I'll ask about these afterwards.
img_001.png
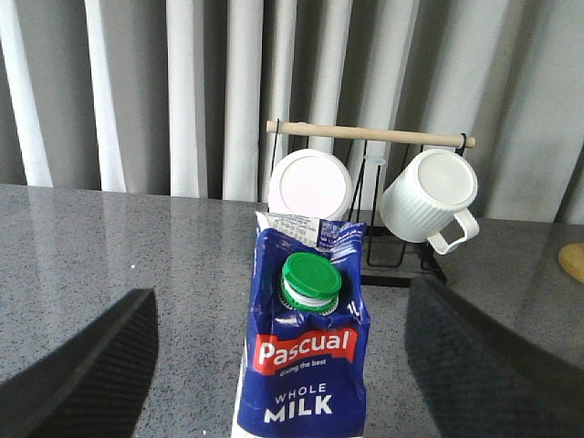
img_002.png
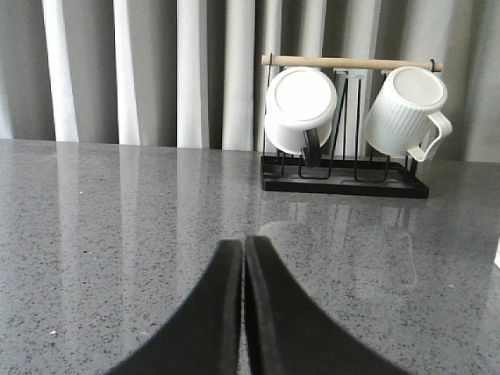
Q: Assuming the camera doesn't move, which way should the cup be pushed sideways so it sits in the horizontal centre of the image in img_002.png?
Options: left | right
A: left
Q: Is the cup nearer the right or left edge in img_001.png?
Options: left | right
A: right
